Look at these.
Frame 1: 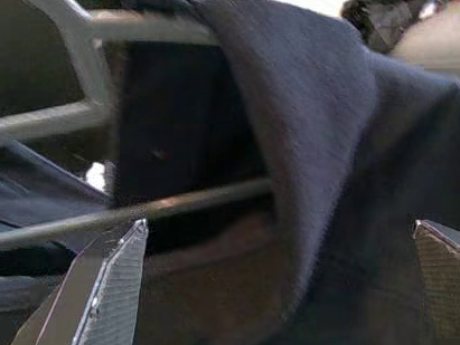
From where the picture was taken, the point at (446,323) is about 93 mm away.
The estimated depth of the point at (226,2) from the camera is 119 mm.
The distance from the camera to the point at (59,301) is 79 mm.
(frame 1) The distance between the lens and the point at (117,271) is 89 mm.
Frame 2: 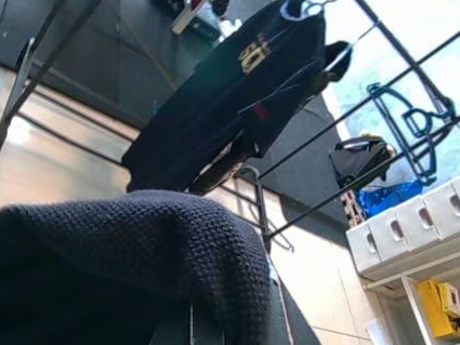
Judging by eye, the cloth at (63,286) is 91 mm from the camera.
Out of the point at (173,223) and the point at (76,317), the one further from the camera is the point at (76,317).
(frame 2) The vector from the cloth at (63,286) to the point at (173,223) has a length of 34 mm.
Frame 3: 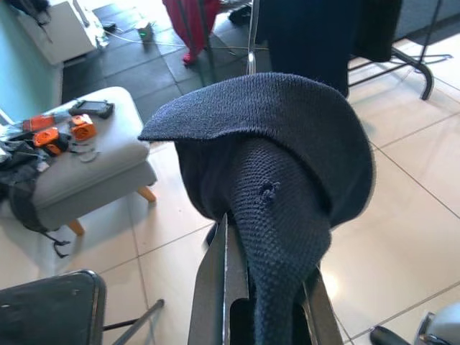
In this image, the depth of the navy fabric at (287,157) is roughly 73 mm.
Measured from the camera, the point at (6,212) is 988 mm away.
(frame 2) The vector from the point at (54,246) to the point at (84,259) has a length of 6 mm.
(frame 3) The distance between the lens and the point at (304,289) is 64 mm.
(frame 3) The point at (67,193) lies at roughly 977 mm from the camera.
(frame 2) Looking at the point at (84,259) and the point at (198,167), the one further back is the point at (198,167).
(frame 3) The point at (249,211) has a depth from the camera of 67 mm.
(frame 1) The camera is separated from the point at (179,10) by 127 mm.
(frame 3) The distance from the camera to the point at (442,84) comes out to 1514 mm.
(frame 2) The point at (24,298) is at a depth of 91 mm.
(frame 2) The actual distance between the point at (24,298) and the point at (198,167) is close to 1061 mm.
